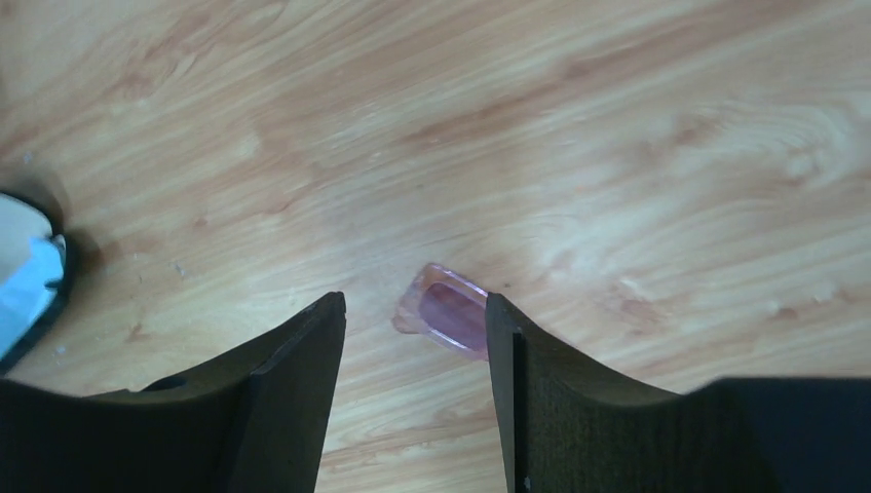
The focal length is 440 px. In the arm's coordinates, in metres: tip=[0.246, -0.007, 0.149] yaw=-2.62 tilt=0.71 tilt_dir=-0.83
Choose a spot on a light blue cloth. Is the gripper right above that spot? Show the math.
Light blue cloth: pixel (26, 295)
Spot straight below the gripper: (461, 238)
Offset right in the picture ≈ -0.323 m
Offset up in the picture ≈ -0.048 m
Picture right, in the arm's axes = (cos(yaw), sin(yaw)) = (cos(-2.62), sin(-2.62)) = (-0.867, -0.498)
Picture up, in the arm's axes = (-sin(yaw), cos(yaw)) = (0.498, -0.867)
Move = offset right · picture right + offset up · picture up = -0.323 · (-0.867, -0.498) + (-0.048) · (0.498, -0.867) = (0.256, 0.202) m
New position = tip + move = (0.246, -0.007) + (0.256, 0.202) = (0.502, 0.195) m
Length of the move = √(0.256² + 0.202²) = 0.326 m
Lined up (within 0.02 m)? 0.326 ≥ 0.02, so no
